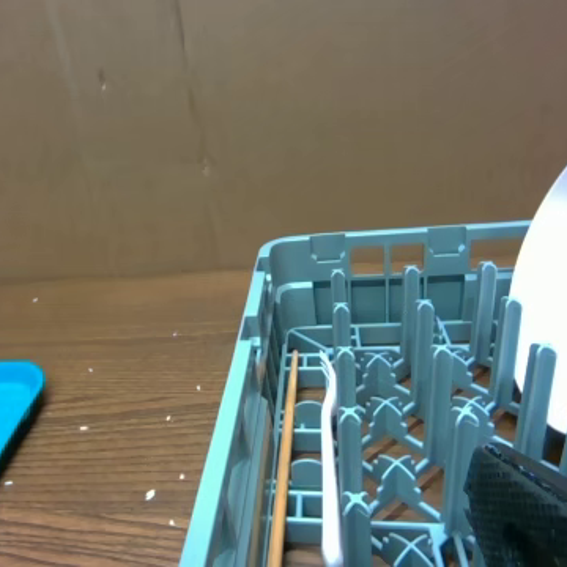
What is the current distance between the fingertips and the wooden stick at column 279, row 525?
202 mm from the fingertips.
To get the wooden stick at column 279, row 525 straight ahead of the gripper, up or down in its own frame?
The gripper should go down.
